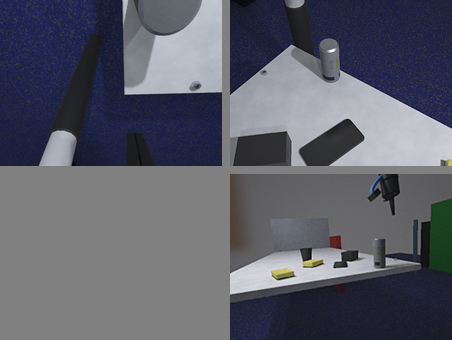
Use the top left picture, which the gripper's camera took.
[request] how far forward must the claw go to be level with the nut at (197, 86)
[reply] Around 8.7 in.
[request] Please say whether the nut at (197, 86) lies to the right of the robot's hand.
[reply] Yes.
